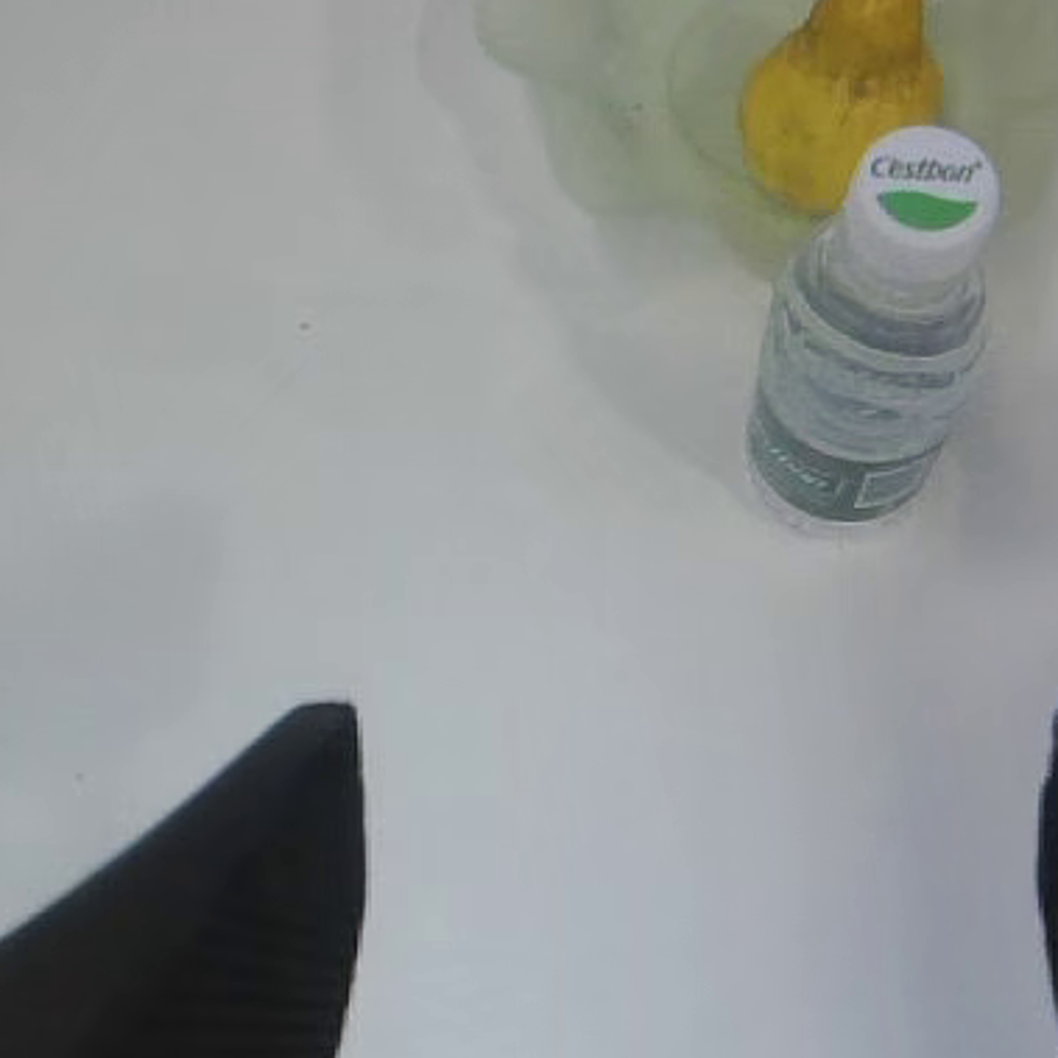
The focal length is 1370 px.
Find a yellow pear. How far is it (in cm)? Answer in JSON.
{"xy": [852, 76], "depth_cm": 43.7}
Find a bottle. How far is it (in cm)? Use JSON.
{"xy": [877, 316], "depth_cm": 31.8}
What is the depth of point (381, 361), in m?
0.473
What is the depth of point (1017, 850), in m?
0.413
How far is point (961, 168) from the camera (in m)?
0.296
